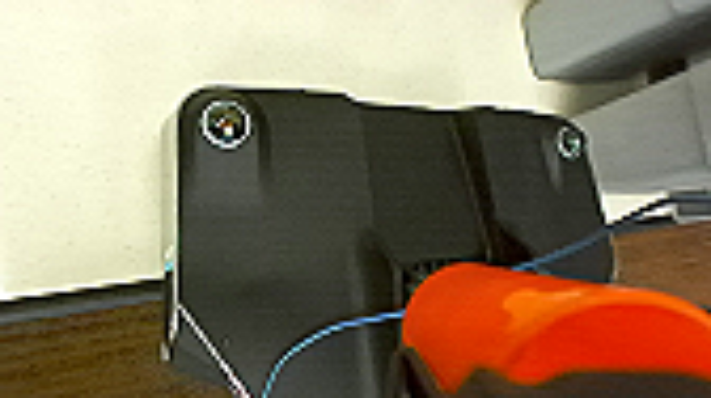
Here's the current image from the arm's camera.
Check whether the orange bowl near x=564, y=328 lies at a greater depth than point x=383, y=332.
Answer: no
